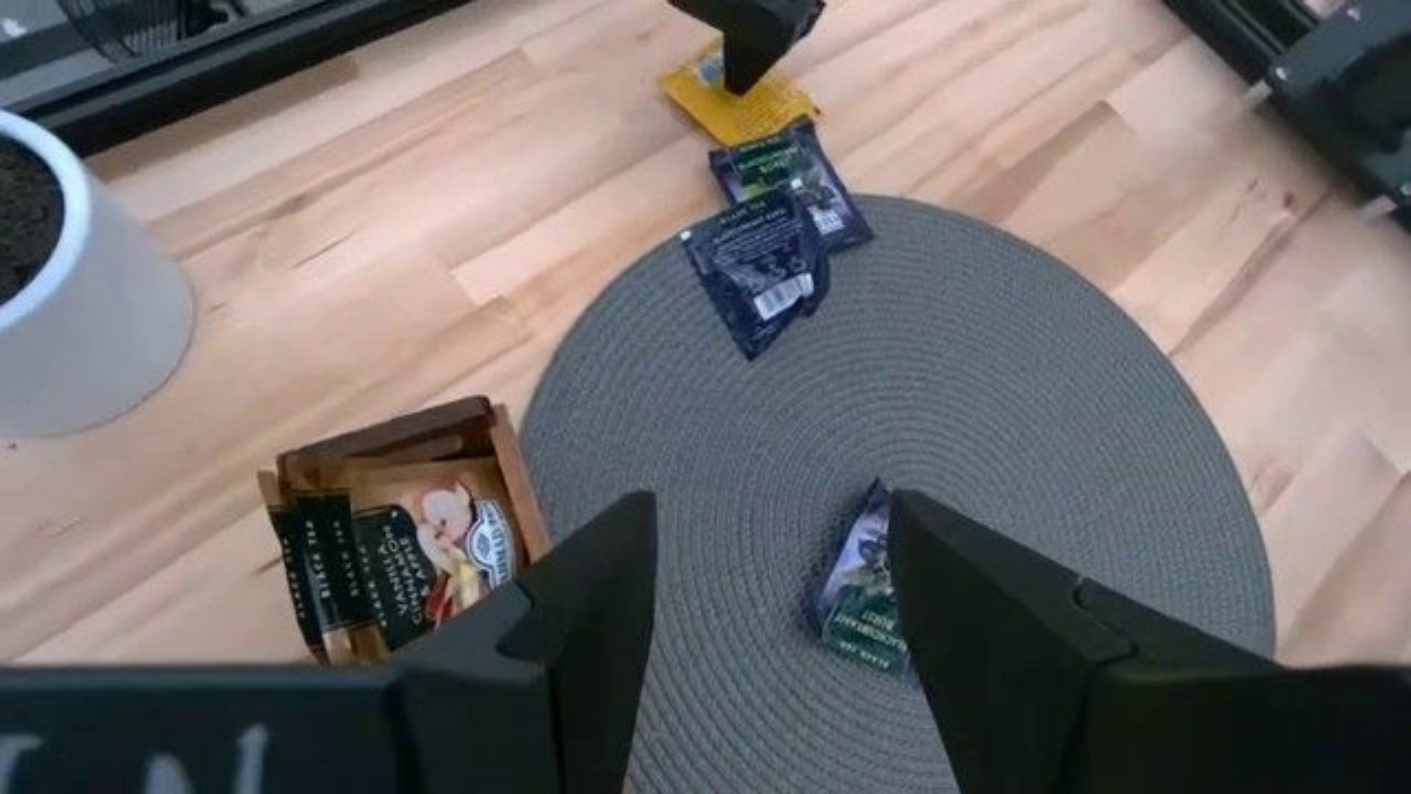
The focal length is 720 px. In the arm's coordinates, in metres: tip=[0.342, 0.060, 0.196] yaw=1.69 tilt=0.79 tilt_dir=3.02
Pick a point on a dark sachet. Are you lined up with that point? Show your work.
Dark sachet: pixel (757, 252)
Spot straight below the gripper: (621, 644)
Offset right in the picture ≈ 0.054 m
Offset up in the picture ≈ 0.179 m
Picture right, in the arm's axes = (cos(yaw), sin(yaw)) = (cos(1.69), sin(1.69)) = (-0.119, 0.993)
Picture up, in the arm's axes = (-sin(yaw), cos(yaw)) = (-0.993, -0.119)
Move = offset right × picture right + offset up × picture up = 0.054 × (-0.119, 0.993) + 0.179 × (-0.993, -0.119) = (-0.184, 0.032) m
Goal = tip + move = (0.342, 0.060) + (-0.184, 0.032) = (0.158, 0.092) m
Length of the move = √((-0.184)² + 0.032²) = 0.187 m
Lined up (within 0.02 m)? 0.187 ≥ 0.02, so no
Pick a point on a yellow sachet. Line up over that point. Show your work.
Yellow sachet: pixel (746, 117)
Spot straight below the gripper: (621, 644)
Offset right in the picture ≈ 0.053 m
Offset up in the picture ≈ 0.272 m
Picture right, in the arm's axes = (cos(yaw), sin(yaw)) = (cos(1.69), sin(1.69)) = (-0.119, 0.993)
Picture up, in the arm's axes = (-sin(yaw), cos(yaw)) = (-0.993, -0.119)
Move = offset right × picture right + offset up × picture up = 0.053 × (-0.119, 0.993) + 0.272 × (-0.993, -0.119) = (-0.276, 0.020) m
Goal = tip + move = (0.342, 0.060) + (-0.276, 0.020) = (0.066, 0.080) m
Length of the move = √((-0.276)² + 0.020²) = 0.277 m
Already lined up (within 0.02 m)? 0.277 ≥ 0.02, so no
